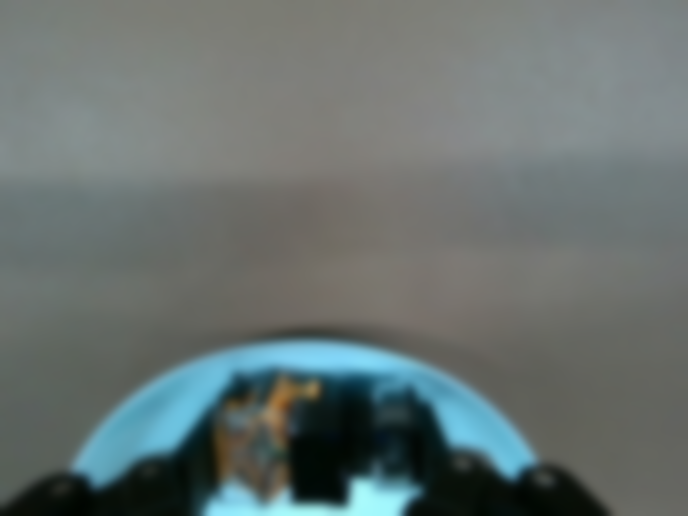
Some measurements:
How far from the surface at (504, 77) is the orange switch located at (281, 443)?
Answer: Roughly 137 millimeters
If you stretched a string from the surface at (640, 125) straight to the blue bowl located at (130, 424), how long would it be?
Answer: Roughly 204 millimeters
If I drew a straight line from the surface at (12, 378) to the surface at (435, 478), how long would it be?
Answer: Roughly 156 millimeters
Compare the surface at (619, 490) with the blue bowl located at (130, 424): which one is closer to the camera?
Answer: The blue bowl located at (130, 424)
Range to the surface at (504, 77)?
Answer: Roughly 135 millimeters
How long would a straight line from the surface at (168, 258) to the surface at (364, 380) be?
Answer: Roughly 82 millimeters
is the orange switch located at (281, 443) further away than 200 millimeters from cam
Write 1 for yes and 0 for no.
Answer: 0
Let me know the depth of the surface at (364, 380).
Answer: Roughly 149 millimeters
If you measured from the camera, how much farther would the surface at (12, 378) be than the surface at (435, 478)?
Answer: Roughly 50 millimeters
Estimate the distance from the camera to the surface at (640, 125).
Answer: Roughly 138 millimeters
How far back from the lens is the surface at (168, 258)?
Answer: Roughly 146 millimeters
